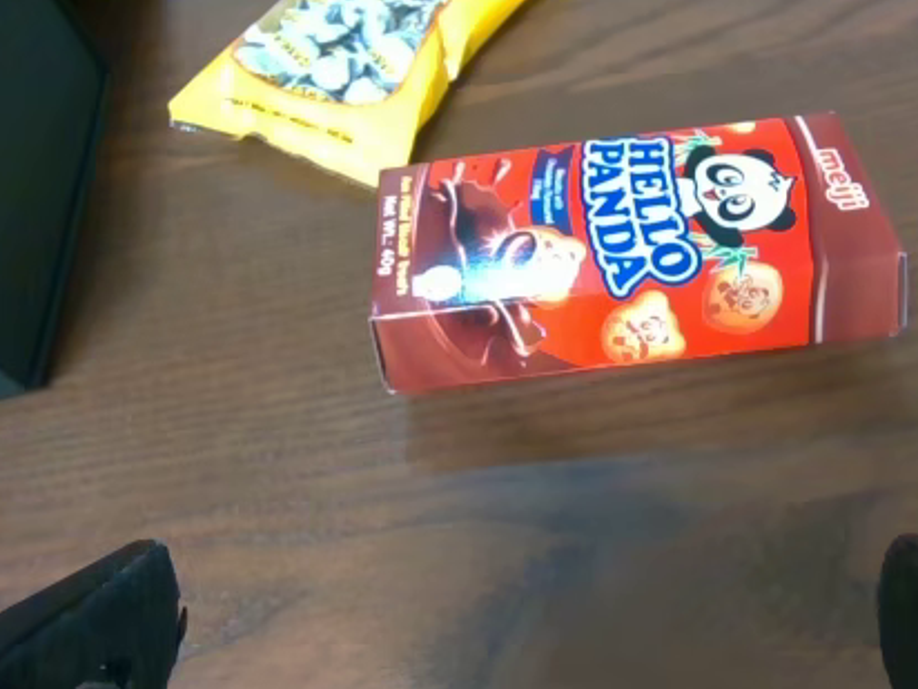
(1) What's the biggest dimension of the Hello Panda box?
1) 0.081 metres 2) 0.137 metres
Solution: 2
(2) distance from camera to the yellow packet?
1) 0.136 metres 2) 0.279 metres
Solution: 2
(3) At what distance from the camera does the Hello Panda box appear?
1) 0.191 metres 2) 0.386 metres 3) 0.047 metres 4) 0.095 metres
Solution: 1
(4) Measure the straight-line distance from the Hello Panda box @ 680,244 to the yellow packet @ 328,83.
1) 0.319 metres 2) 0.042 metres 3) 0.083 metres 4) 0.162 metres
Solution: 4
